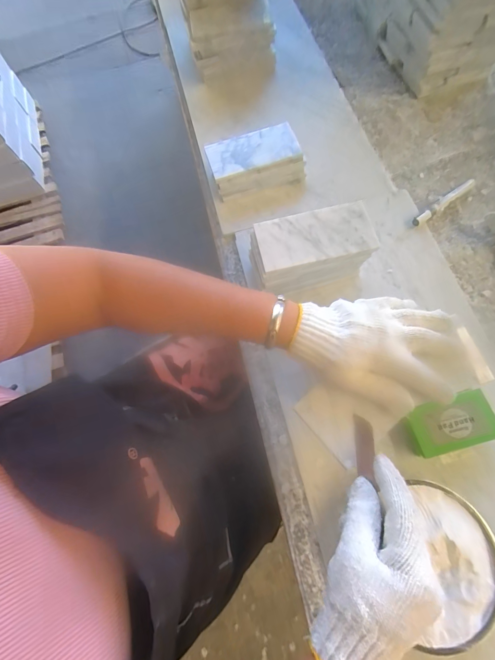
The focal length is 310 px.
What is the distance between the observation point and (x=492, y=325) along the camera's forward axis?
17.50 inches

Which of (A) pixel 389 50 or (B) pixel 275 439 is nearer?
(B) pixel 275 439

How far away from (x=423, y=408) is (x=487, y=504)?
13.5cm

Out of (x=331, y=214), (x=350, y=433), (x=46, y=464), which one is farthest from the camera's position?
(x=331, y=214)

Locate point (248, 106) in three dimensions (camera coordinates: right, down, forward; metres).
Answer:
(0.003, -0.481, 0.660)

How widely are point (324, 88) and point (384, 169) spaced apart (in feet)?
0.749

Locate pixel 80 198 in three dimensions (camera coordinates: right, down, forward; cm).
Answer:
(-91.8, -72.3, 168.4)

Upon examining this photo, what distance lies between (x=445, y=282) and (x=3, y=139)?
147.9 cm

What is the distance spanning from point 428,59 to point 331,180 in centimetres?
27.9

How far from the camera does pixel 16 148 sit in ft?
3.860

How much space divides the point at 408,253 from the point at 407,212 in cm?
7.7

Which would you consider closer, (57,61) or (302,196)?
(302,196)

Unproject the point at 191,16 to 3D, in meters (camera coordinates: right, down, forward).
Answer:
(-0.105, -0.595, 0.581)

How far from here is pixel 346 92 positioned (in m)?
0.624

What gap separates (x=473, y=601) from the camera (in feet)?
1.009

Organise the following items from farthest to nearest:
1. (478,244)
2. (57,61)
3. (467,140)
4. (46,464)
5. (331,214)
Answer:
(57,61), (467,140), (478,244), (331,214), (46,464)

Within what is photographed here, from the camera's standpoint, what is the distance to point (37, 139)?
1.324 m

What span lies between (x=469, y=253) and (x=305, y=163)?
11.92 inches

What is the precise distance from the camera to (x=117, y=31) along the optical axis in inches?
61.07

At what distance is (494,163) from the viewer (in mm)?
537

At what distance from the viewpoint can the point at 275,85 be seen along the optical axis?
0.619 metres

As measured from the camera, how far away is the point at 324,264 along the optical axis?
0.414 metres

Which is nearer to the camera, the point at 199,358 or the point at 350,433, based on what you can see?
the point at 350,433
